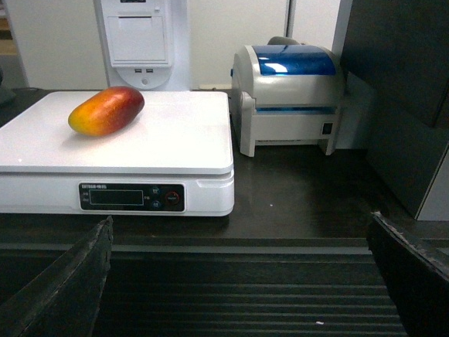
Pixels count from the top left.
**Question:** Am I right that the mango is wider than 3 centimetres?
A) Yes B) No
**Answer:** A) Yes

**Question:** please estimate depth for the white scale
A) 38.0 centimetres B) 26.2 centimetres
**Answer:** A) 38.0 centimetres

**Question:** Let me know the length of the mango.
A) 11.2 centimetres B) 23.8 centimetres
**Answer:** A) 11.2 centimetres

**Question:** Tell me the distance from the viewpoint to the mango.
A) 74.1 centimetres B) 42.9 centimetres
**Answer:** B) 42.9 centimetres

